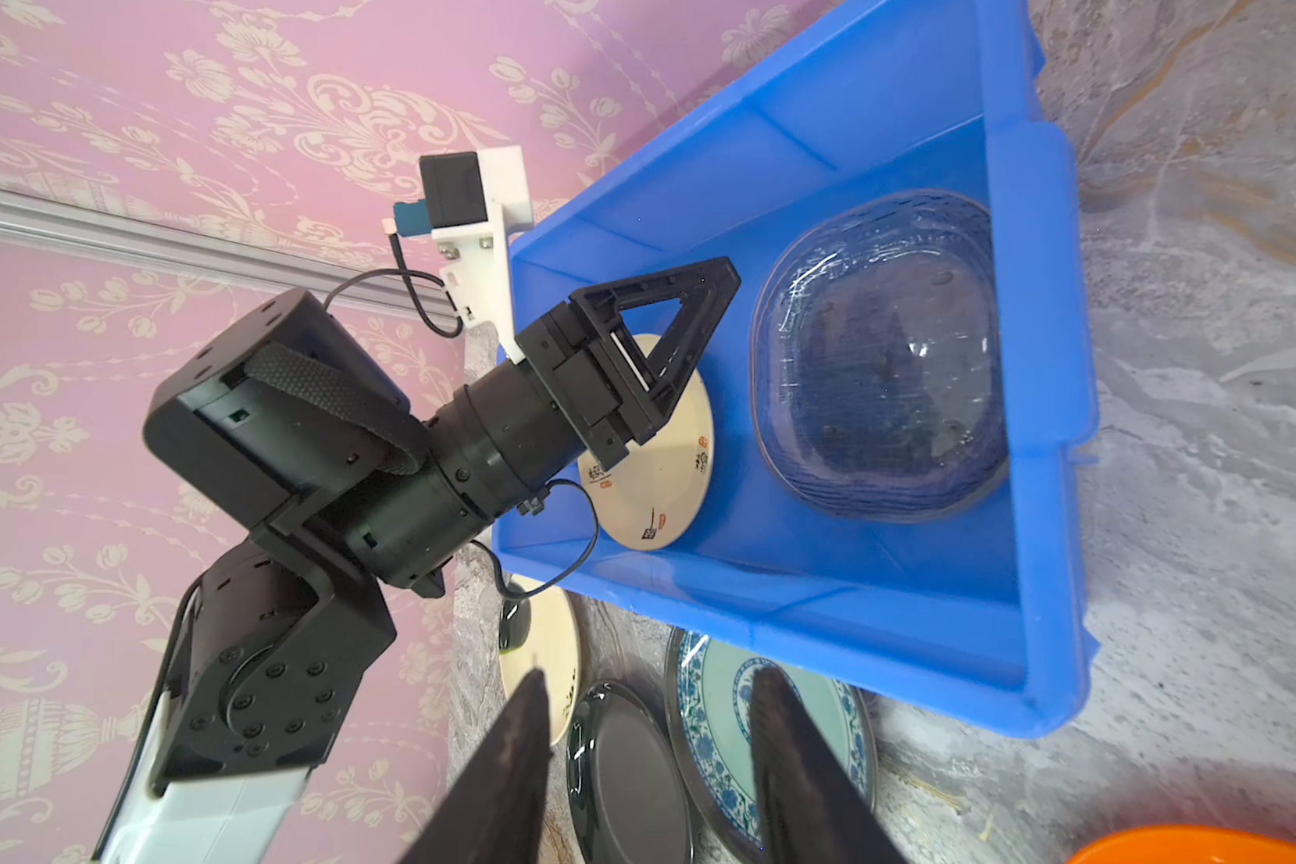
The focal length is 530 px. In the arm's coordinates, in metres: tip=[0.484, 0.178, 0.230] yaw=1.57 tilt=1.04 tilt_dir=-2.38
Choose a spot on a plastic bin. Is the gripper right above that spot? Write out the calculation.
Plastic bin: at (937, 613)
Where the gripper would land: (1019, 599)
Offset right in the image ≈ -0.022 m
Offset up in the image ≈ -0.006 m
Image right, in the arm's axes = (cos(yaw), sin(yaw)) = (cos(1.57), sin(1.57)) = (0.001, 1.000)
Image up, in the arm's axes = (-sin(yaw), cos(yaw)) = (-1.000, 0.001)
Move = offset right * image right + offset up * image up = -0.022 * (0.001, 1.000) + (-0.006) * (-1.000, 0.001) = (0.006, -0.022) m
New position = tip + move = (0.484, 0.178) + (0.006, -0.022) = (0.490, 0.156) m
Length of the move = sqrt(0.006^2 + (-0.022)^2) = 0.023 m
Lined up (within 0.02 m)? 0.023 >= 0.02, so no
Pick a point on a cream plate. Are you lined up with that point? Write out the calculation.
Cream plate: at (651, 493)
Where the gripper would land: (1019, 599)
Offset right in the image ≈ -0.233 m
Offset up in the image ≈ 0.049 m
Image right, in the arm's axes = (cos(yaw), sin(yaw)) = (cos(1.57), sin(1.57)) = (0.001, 1.000)
Image up, in the arm's axes = (-sin(yaw), cos(yaw)) = (-1.000, 0.001)
Move = offset right * image right + offset up * image up = -0.233 * (0.001, 1.000) + 0.049 * (-1.000, 0.001) = (-0.049, -0.233) m
New position = tip + move = (0.484, 0.178) + (-0.049, -0.233) = (0.435, -0.055) m
Length of the move = sqrt((-0.049)^2 + (-0.233)^2) = 0.238 m
Lined up (within 0.02 m)? 0.238 >= 0.02, so no
